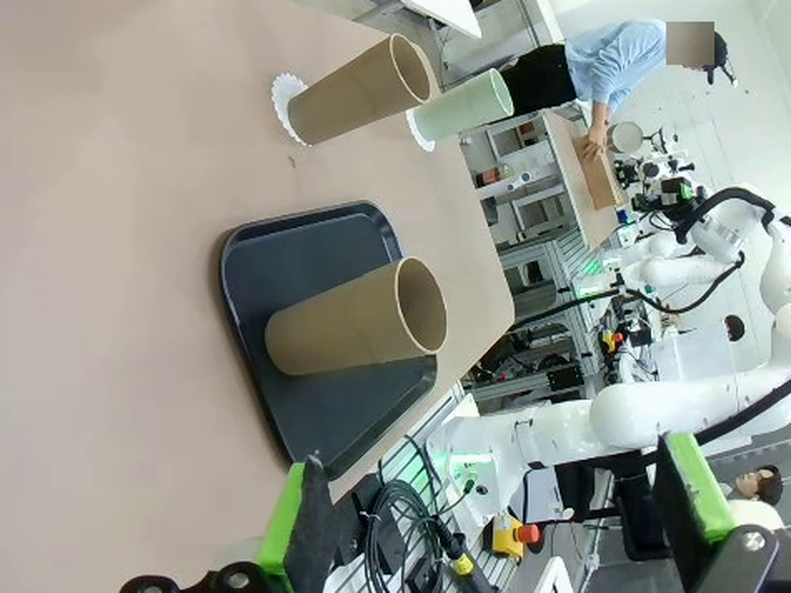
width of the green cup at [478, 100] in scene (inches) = 2.8
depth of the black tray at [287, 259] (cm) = 61.9
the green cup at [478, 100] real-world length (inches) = 6.6
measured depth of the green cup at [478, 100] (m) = 0.967
